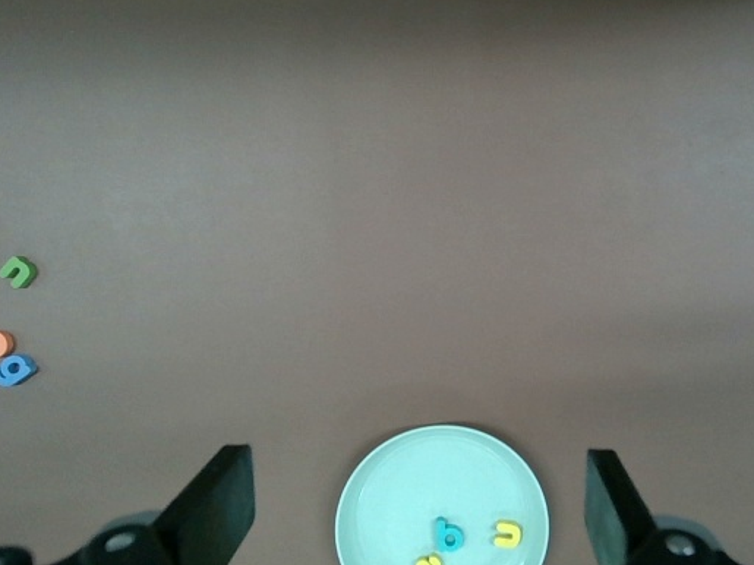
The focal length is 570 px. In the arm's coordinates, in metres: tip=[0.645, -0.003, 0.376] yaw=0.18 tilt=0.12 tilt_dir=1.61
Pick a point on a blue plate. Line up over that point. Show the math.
Blue plate: pixel (434, 505)
Spot straight below the gripper: (440, 320)
Error right in the image ≈ -0.008 m
Error up in the image ≈ -0.179 m
Image right, in the arm's axes = (cos(yaw), sin(yaw)) = (cos(0.18), sin(0.18)) = (0.984, 0.179)
Image up, in the arm's axes = (-sin(yaw), cos(yaw)) = (-0.179, 0.984)
Move = error right × image right + error up × image up = -0.008 × (0.984, 0.179) + (-0.179) × (-0.179, 0.984) = (0.024, -0.178) m
Goal = tip + move = (0.645, -0.003) + (0.024, -0.178) = (0.669, -0.181) m
Distance to move = √(0.024² + (-0.178)²) = 0.180 m
Lined up before the move (within 0.02 m)? 0.180 ≥ 0.02, so no
